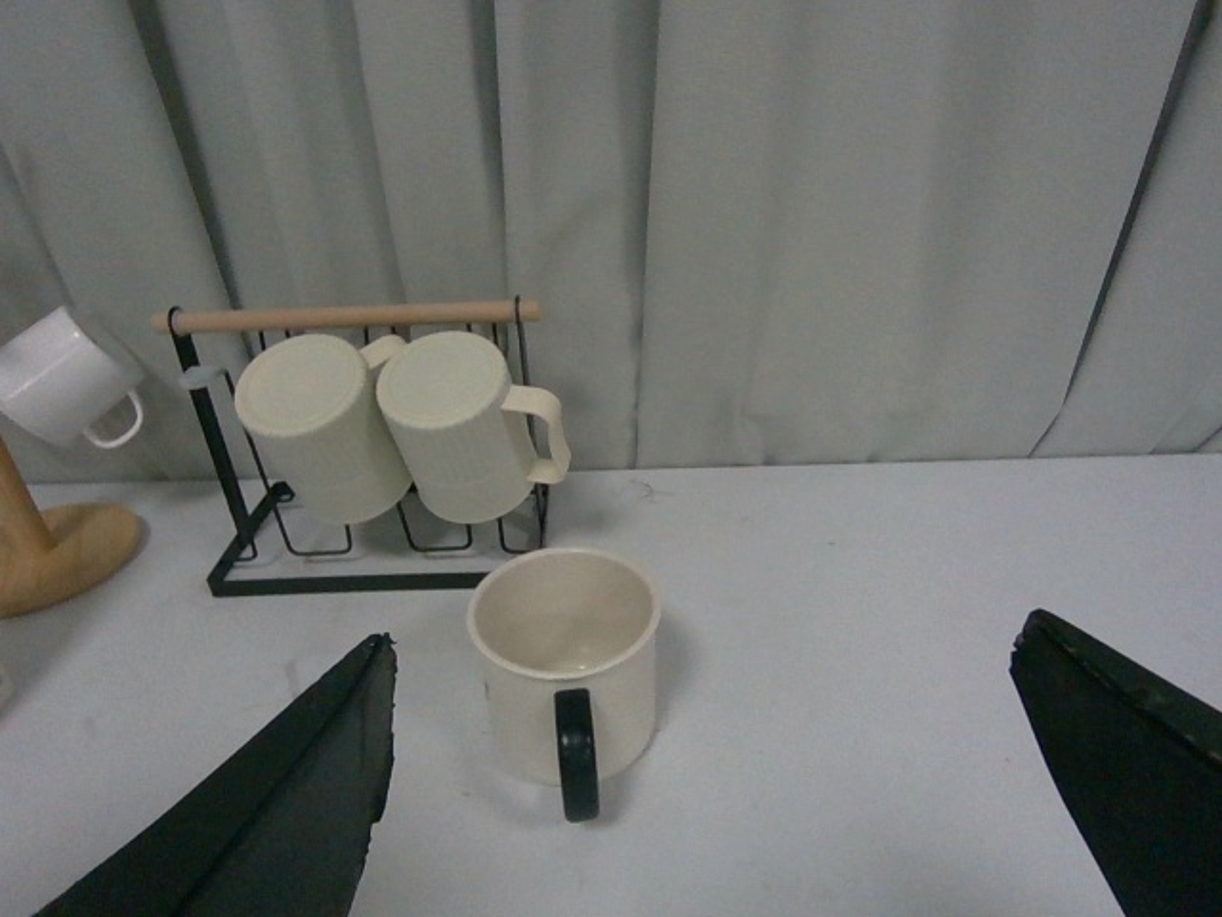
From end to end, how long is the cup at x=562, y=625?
13.1 cm
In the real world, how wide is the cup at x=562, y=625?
7.9 cm
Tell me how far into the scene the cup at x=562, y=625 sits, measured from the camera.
43.5 cm
